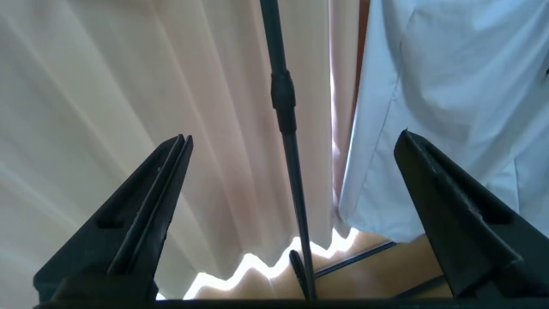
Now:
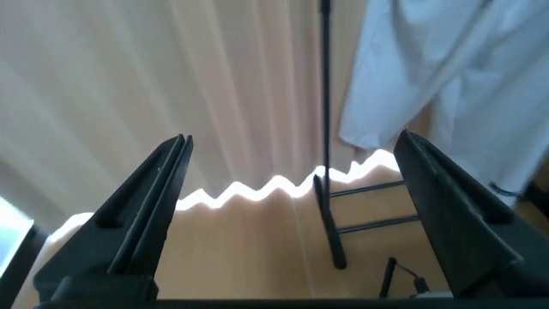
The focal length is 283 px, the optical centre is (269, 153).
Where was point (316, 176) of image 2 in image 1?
[293, 251]
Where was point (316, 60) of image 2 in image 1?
[276, 145]
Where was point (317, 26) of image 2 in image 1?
[272, 111]
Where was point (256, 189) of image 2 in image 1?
[226, 278]
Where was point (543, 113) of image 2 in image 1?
out of view
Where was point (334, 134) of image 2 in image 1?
[306, 212]
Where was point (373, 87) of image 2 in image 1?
[346, 171]
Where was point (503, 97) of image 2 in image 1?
[504, 191]
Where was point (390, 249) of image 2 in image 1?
out of view
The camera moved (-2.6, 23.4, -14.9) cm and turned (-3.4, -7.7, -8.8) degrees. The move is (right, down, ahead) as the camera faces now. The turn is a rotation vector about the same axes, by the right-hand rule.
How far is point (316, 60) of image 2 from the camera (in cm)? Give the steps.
Match in image 1: (276, 145)
Lens distortion: small
Without the rotation = (276, 145) rotated by (3.4, 7.7, 8.8) degrees = (317, 132)
Disparity in y = 132 - 60 = 72 px
Pixels from centre = 132 - 153 = -21 px
Depth = (focal length * move down - pixels from centre * move ahead) / disparity = (283 * 23.4 - (-21) * (-14.9)) / 72 = (6622.2 - 312.9) / 72 = 6309.3 / 72 = 87.6 cm
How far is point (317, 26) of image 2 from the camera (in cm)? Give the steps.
Match in image 1: (272, 111)
Lens distortion: small
Without the rotation = (272, 111) rotated by (3.4, 7.7, 8.8) degrees = (318, 97)
Disparity in y = 97 - 26 = 71 px
Pixels from centre = 97 - 153 = -56 px
Depth = (focal length * move down - pixels from centre * move ahead) / disparity = (283 * 23.4 - (-56) * (-14.9)) / 71 = (6622.2 - 834.4) / 71 = 5787.8 / 71 = 81.5 cm
